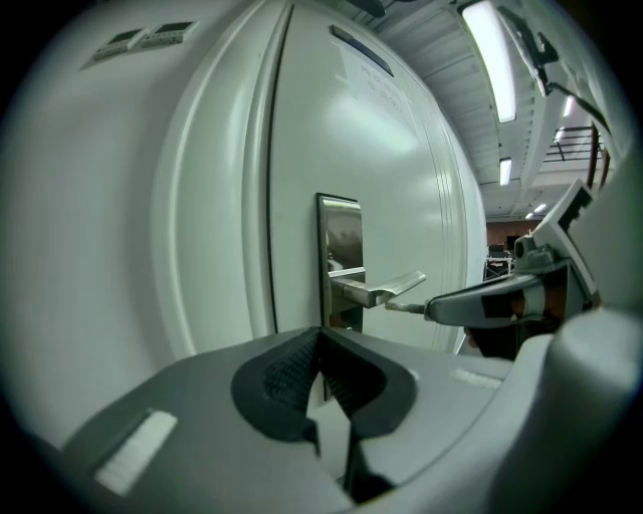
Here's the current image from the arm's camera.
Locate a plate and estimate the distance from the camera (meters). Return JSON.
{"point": [340, 231], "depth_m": 0.188}

